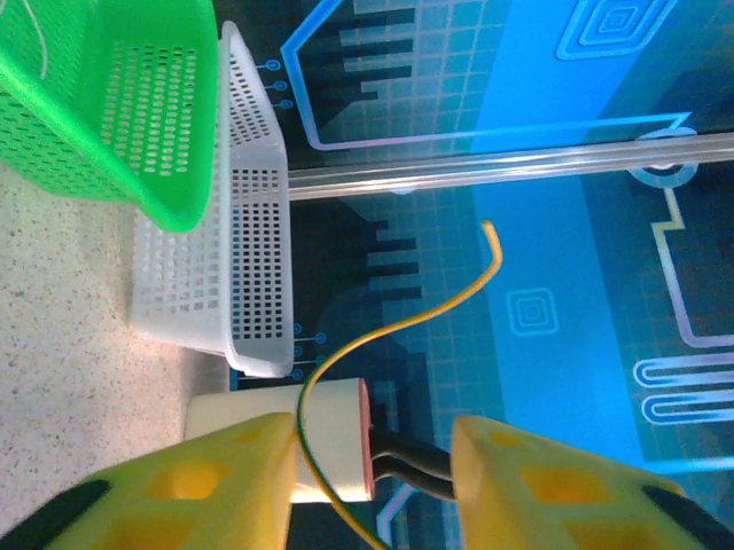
> Estimate the camera's range to the spot at pixel (541, 328). Use a full sentence.
From where the picture was taken, the spot at pixel (541, 328) is about 712 millimeters away.
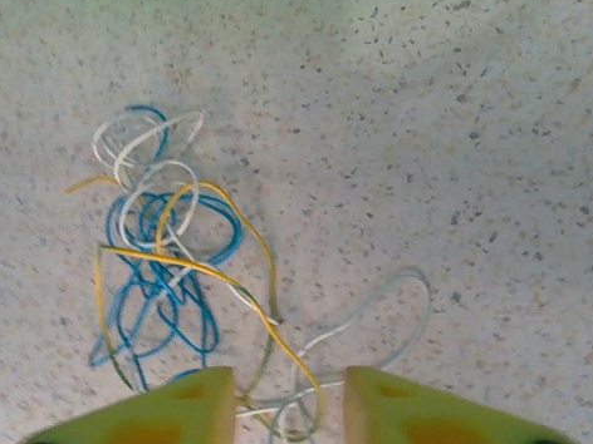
> Estimate the camera's range to the spot at pixel (565, 193). Use a full sentence.
From where the picture was taken, the spot at pixel (565, 193) is about 194 millimeters away.
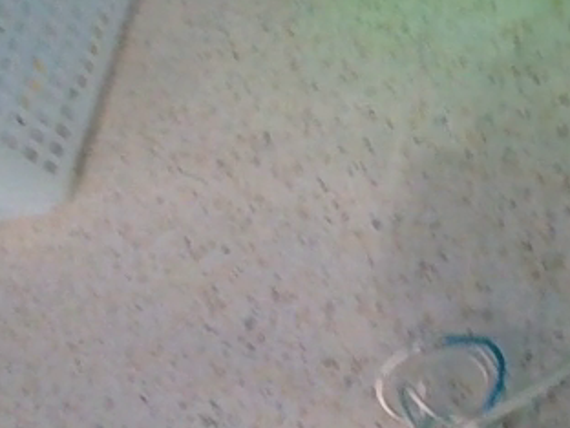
> Estimate the camera's range to the spot at pixel (335, 403). Use a full sentence.
From where the picture was taken, the spot at pixel (335, 403) is about 235 millimeters away.
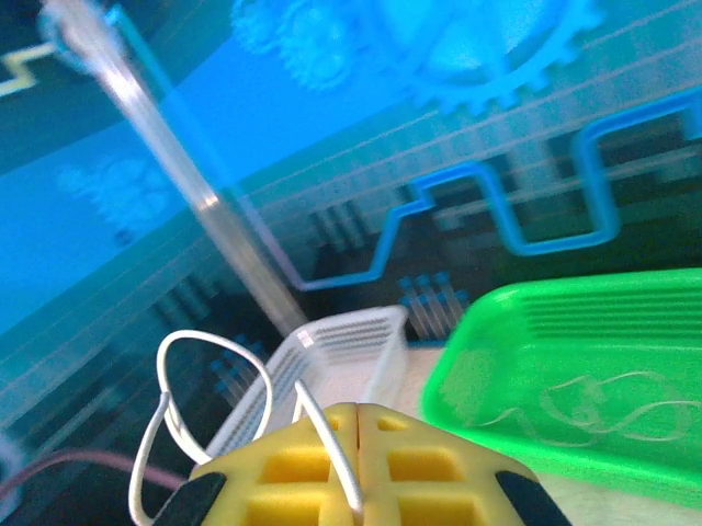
> Estimate the camera's range to the spot at pixel (449, 271). Use a full sentence.
From where the picture was taken, the spot at pixel (449, 271) is about 682 millimeters away.
